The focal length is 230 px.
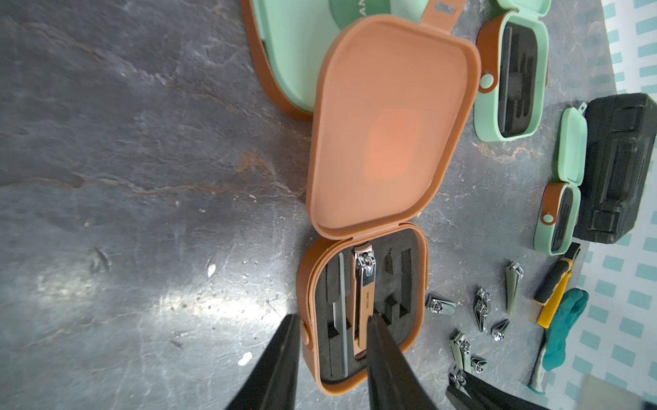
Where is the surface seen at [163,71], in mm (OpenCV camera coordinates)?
(-74, -53, 101)

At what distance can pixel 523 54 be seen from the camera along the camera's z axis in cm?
23.8

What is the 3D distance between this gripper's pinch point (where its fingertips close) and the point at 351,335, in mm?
82

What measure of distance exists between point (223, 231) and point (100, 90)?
0.244 feet

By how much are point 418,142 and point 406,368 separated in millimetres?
106

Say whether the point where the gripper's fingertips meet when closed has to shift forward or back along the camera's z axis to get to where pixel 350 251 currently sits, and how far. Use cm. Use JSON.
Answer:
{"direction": "forward", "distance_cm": 5.6}

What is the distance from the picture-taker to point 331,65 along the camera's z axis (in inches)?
3.34

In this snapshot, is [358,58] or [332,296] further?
[332,296]

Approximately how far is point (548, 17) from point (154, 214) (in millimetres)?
445

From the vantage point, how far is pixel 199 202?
4.56 inches

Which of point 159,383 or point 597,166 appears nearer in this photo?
point 159,383

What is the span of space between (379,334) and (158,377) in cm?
11.9

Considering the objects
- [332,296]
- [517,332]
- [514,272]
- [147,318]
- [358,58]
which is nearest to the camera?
[358,58]

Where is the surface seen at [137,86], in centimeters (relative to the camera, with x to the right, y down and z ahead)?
(-8.3, -4.5, 9.8)

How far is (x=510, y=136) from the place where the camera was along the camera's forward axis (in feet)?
0.793

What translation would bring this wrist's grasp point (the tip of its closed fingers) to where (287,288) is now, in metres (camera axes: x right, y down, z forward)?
(-0.028, 0.003, 0.053)

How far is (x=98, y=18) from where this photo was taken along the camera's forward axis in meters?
0.089

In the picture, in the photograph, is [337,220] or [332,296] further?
[332,296]

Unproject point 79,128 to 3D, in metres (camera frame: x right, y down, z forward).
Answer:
(-0.100, -0.026, 0.091)

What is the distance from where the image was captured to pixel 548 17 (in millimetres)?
280

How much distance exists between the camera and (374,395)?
0.076m

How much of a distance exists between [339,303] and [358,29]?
144 mm

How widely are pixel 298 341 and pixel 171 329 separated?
74mm

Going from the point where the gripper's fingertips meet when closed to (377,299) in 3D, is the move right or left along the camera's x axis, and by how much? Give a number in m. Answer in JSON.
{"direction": "right", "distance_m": 0.036}

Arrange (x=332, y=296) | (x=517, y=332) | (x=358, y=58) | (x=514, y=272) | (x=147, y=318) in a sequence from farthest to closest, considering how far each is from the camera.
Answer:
(x=517, y=332), (x=514, y=272), (x=332, y=296), (x=147, y=318), (x=358, y=58)

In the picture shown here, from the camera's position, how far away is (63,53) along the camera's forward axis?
0.086 m

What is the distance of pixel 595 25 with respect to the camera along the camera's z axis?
36.5 centimetres
